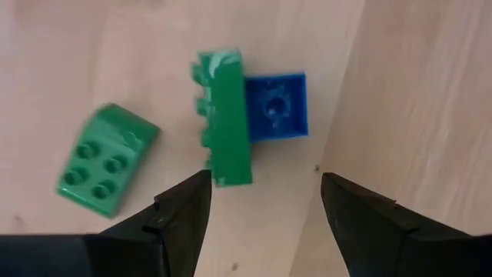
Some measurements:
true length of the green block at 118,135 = 5.5 cm.
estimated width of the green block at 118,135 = 3.1 cm.
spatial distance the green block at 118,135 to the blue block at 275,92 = 8.2 cm.
